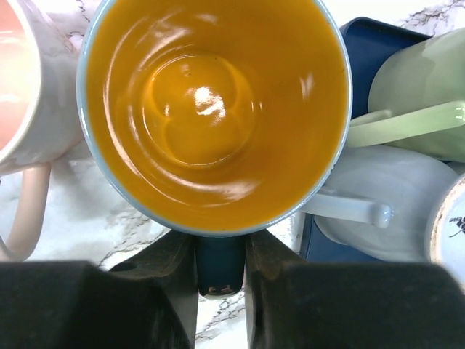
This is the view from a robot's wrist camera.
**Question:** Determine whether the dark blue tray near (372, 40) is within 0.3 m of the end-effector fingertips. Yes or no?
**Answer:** Yes.

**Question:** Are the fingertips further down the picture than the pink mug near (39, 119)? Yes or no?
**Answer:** Yes.

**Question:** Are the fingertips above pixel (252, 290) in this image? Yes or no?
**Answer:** Yes.

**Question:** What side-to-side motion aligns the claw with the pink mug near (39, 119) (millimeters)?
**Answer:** 67 mm to the left.

